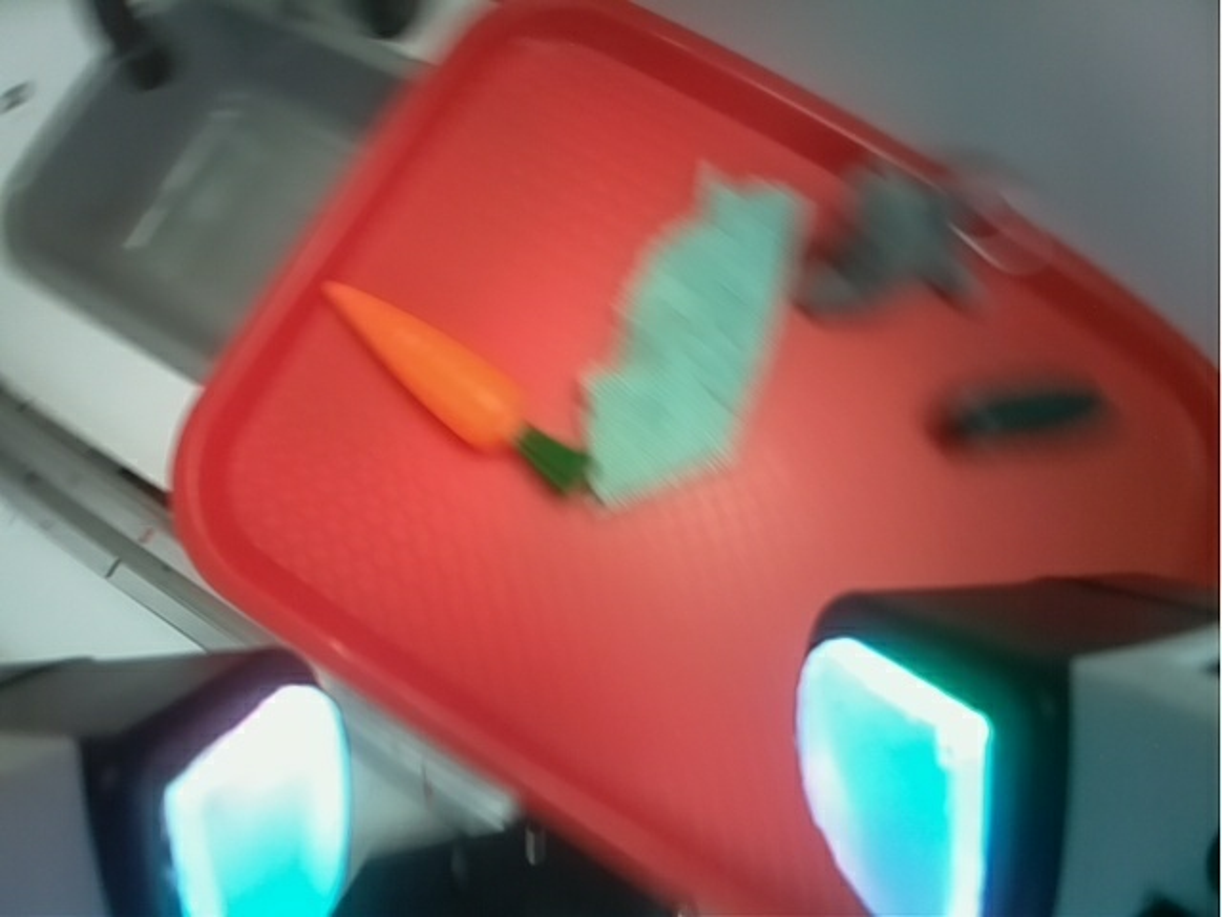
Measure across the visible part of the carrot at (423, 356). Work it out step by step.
Physical size ≈ 12.3 cm
Edge pixels: (338, 283), (576, 486)
Size in pixels = √((576 − 338)² + (486 − 283)²) = 313 px
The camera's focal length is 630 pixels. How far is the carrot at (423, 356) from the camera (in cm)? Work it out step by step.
Depth = focal length × physical size / size in pixels = 630 × 12.3 / 313 = 24.8 cm
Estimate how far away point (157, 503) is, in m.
0.24
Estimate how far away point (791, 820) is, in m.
0.22
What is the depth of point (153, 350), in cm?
25.6
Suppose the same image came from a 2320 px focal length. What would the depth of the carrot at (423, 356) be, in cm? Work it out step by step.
Depth = focal length × physical size / size in pixels = 2320 × 12.3 / 313 = 91.2 cm
